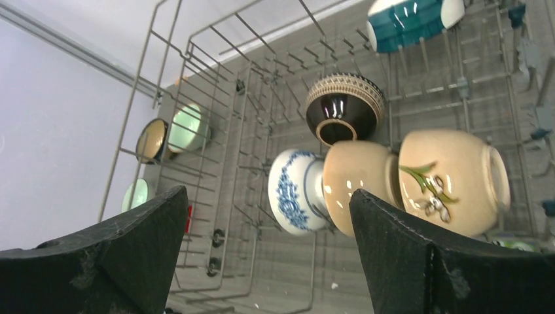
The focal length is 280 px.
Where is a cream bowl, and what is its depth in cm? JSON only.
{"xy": [453, 179], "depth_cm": 23.6}
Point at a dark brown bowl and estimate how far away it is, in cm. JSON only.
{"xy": [345, 99], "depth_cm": 35.4}
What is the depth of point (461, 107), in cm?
37.7
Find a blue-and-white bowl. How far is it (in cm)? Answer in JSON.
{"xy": [295, 193], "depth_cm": 33.7}
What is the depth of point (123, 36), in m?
0.724
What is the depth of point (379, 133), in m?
0.433
